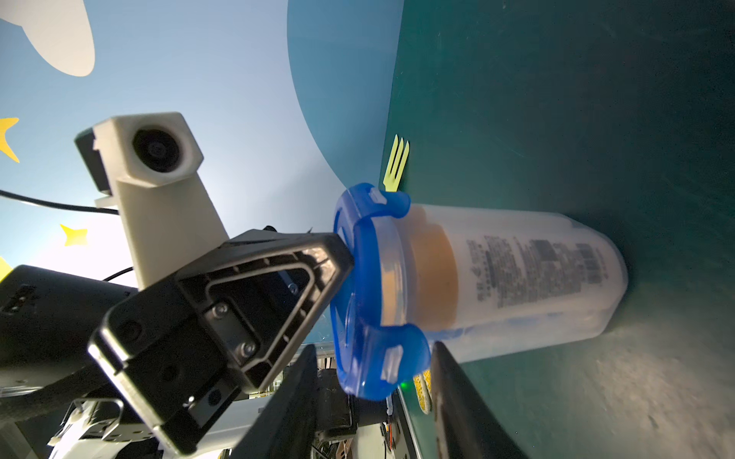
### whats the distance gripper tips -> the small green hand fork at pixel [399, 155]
About 38.3 cm

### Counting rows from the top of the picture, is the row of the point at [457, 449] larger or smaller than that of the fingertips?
Larger

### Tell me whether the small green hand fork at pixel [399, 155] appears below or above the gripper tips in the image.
Above

